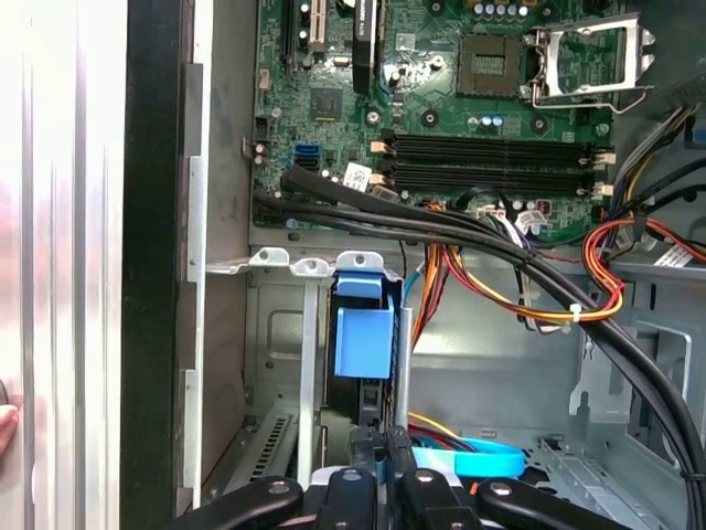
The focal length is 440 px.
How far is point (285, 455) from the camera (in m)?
0.26
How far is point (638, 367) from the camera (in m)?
0.21
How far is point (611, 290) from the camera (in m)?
0.24
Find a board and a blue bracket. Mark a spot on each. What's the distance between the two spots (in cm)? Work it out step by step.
Board: at (310, 105), depth ≈ 30.0 cm
Blue bracket: at (364, 330), depth ≈ 16.7 cm
Difference across the image ≈ 14.1 cm
Depth difference = 30.0 - 16.7 = 13.3 cm
Total distance = √(difference across the image² + depth difference²) = √(14.1² + 13.3²) = 19.4 cm
